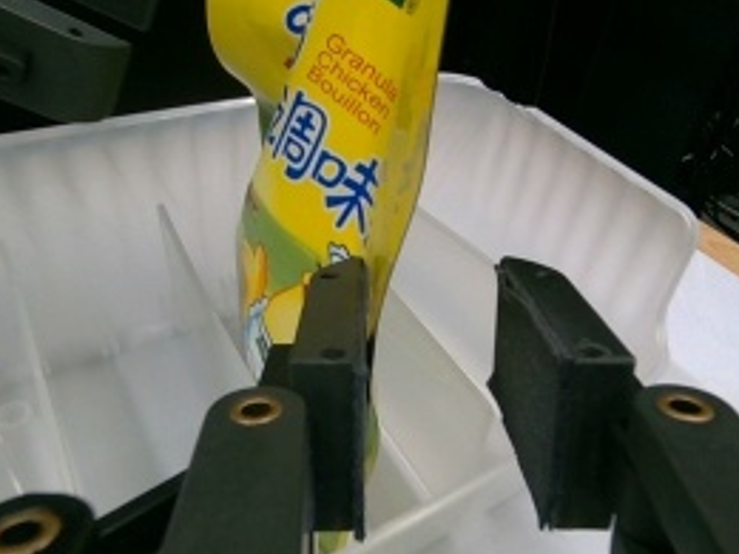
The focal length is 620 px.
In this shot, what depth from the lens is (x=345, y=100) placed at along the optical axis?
13.2 cm

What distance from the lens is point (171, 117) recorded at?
0.212m

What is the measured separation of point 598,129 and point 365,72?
1.428 meters

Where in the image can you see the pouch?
(333,140)

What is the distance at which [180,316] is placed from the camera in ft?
0.847

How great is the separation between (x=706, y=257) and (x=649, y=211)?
0.162 meters

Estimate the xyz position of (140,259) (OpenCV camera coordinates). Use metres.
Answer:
(-0.087, -0.007, 0.236)

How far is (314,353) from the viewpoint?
7.4 centimetres

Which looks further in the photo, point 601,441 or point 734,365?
point 734,365

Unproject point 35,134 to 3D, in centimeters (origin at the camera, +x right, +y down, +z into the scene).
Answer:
(-10.7, -4.6, 19.8)

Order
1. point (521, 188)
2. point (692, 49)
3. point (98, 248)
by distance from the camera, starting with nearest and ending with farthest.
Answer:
point (98, 248)
point (521, 188)
point (692, 49)

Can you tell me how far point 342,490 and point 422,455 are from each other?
0.504ft

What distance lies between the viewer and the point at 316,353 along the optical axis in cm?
7.4

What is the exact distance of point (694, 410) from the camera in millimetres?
69

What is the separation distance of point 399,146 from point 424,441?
5.05 inches

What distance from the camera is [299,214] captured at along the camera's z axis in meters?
0.144

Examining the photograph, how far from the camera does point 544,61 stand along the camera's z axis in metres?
1.300

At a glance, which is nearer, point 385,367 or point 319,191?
point 319,191
